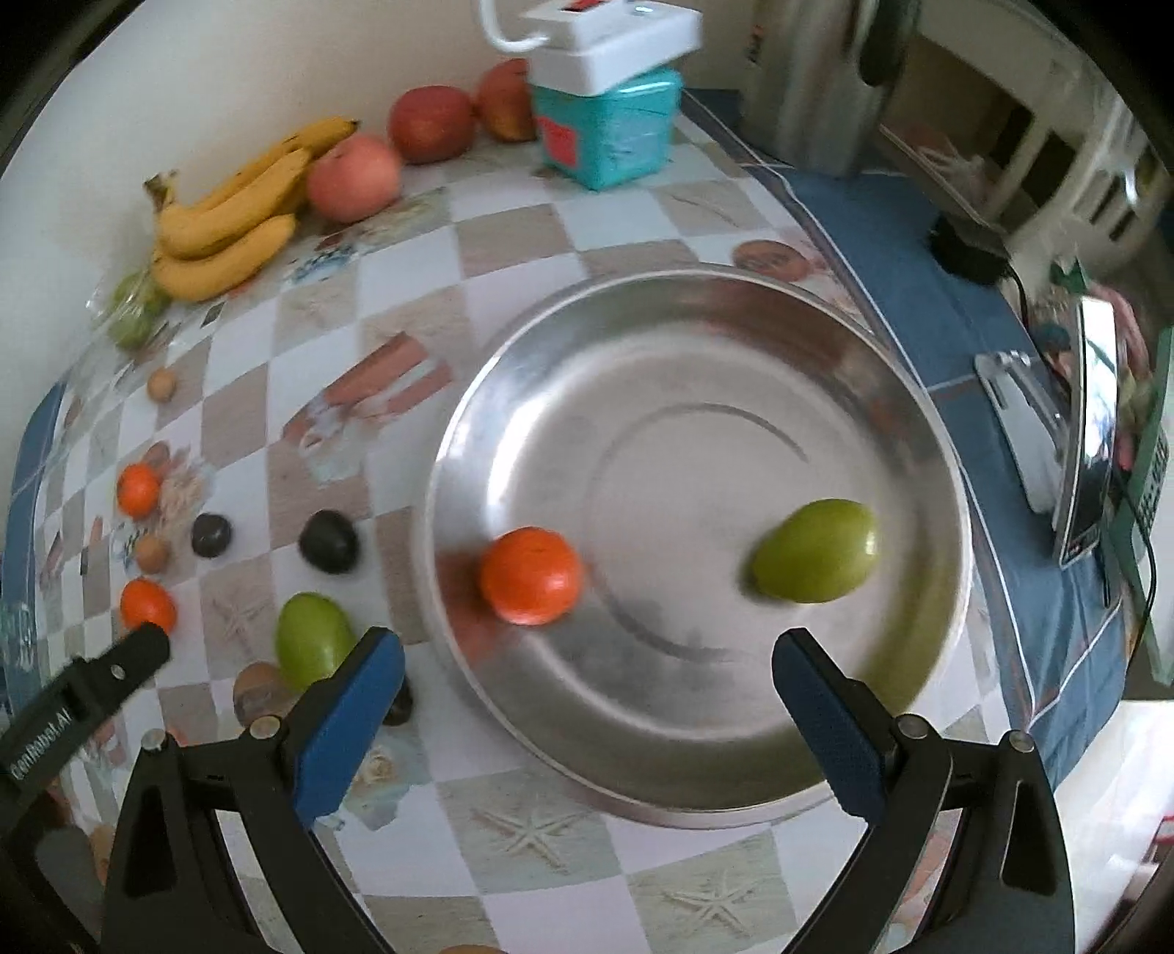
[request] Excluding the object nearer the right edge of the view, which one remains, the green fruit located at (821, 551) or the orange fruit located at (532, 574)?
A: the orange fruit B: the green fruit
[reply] A
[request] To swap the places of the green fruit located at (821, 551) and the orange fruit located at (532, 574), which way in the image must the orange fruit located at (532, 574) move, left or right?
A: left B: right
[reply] B
